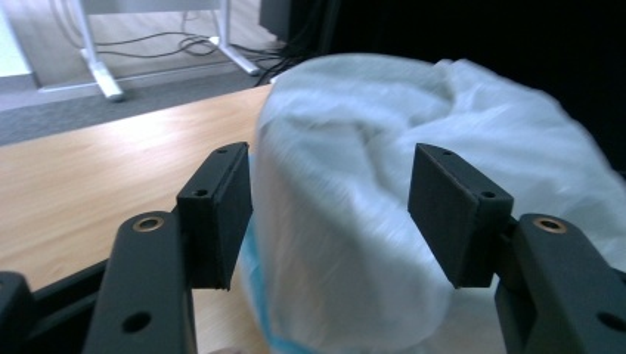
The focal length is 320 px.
The nearer to the camera, of the surface at (205, 49) and the surface at (163, 151), is the surface at (163, 151).
Between the surface at (59, 99) and the surface at (31, 210), the greater distance from the camera belongs to the surface at (59, 99).
Along the camera's viewing axis, the surface at (598, 273) is 6 cm out.
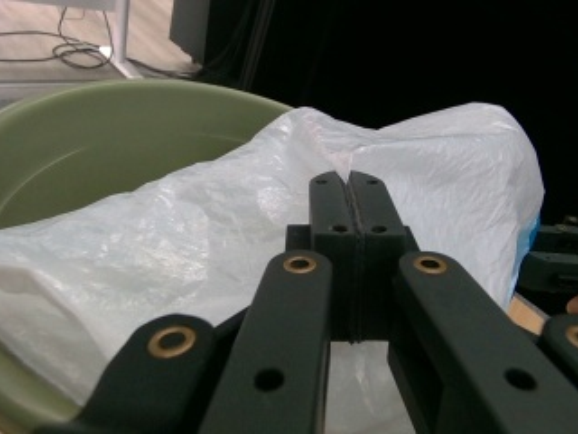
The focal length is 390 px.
The nearer to the camera, of the surface at (286, 335) and the surface at (335, 221), is the surface at (286, 335).
Between the surface at (4, 156) and the surface at (109, 26), the greater distance from the camera belongs to the surface at (109, 26).
Along the camera's viewing axis, the surface at (322, 297) is 7 cm out.
